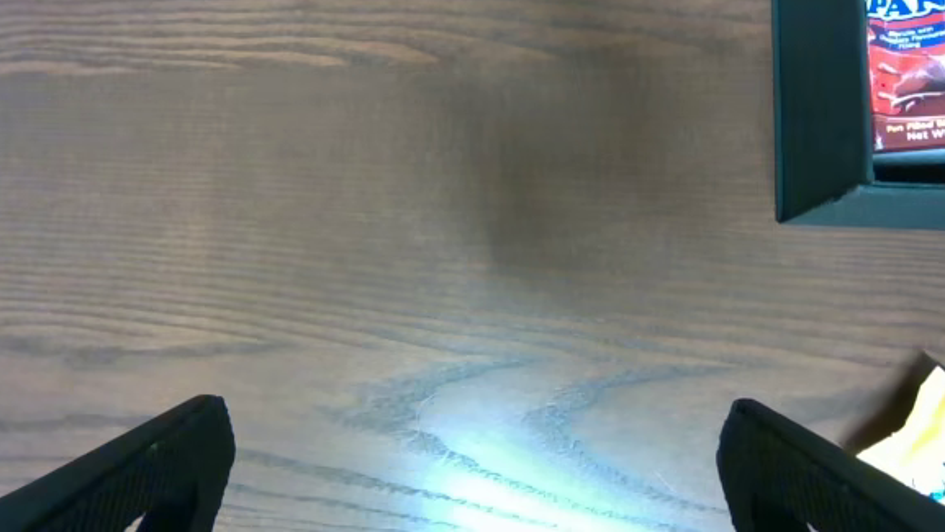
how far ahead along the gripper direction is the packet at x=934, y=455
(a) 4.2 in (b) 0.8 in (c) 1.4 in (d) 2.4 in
(a)
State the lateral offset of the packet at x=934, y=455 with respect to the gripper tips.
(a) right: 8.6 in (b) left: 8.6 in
(a)
